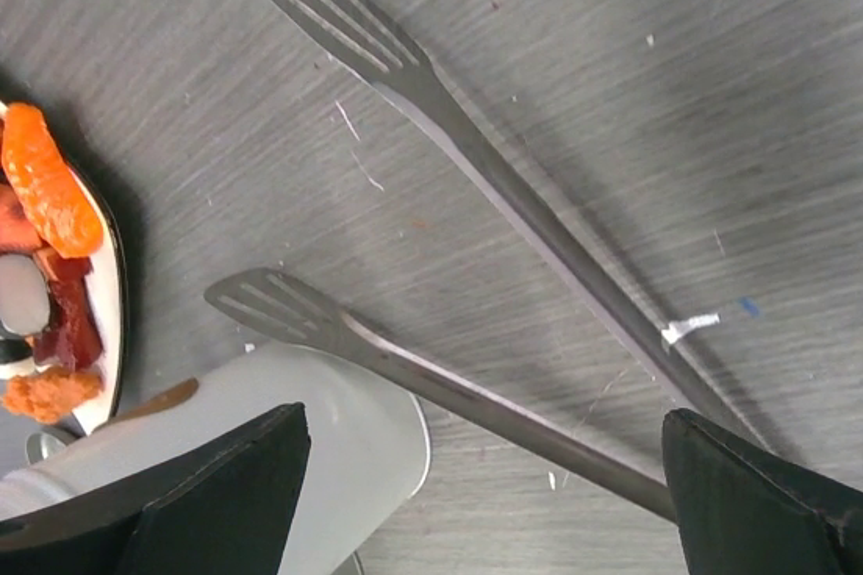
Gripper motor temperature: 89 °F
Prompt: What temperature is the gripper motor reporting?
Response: The gripper motor is reporting 89 °F.

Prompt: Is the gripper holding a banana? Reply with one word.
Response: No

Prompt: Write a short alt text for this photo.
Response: Two long metal utensils lie on a grey streaked surface beside a white container and a plate of food-like items.

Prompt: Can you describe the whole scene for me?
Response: Two long grey utensils, one with fork-like tines and one with a slotted end, rest on a grey streaked surface dotted with small scraps. At the left is part of a plate holding orange, red and white food-like items, with a white container below it. Two dark gripper fingers reach in from the bottom of the view.

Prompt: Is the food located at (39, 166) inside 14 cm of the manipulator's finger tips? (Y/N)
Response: N

